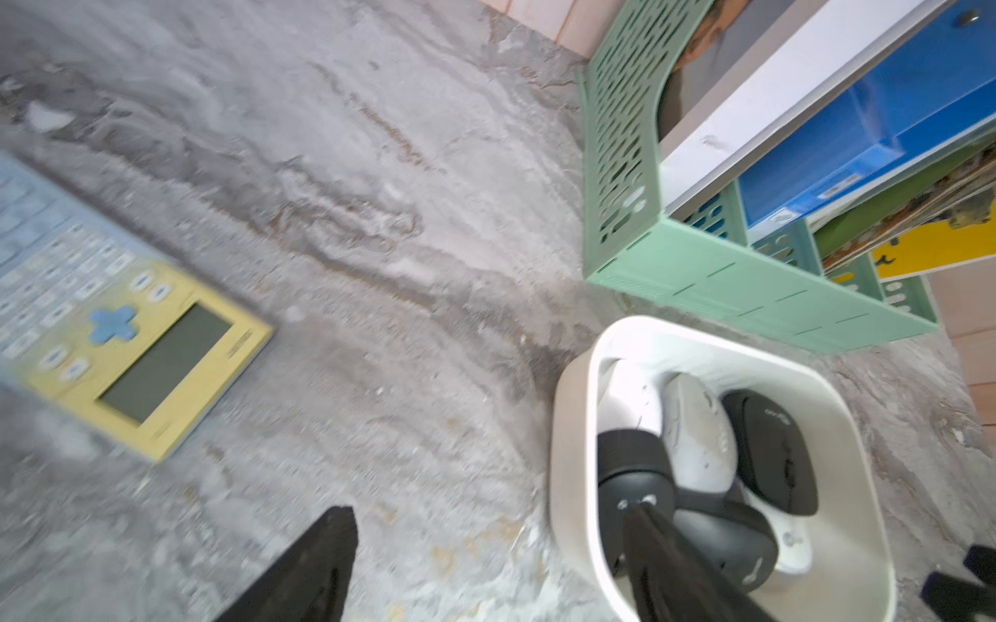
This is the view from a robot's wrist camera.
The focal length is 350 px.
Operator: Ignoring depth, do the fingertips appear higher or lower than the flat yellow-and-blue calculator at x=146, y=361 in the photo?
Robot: Lower
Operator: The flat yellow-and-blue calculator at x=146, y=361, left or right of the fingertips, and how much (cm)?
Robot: Left 17.3 cm
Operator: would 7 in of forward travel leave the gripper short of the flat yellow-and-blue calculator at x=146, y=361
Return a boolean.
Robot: False
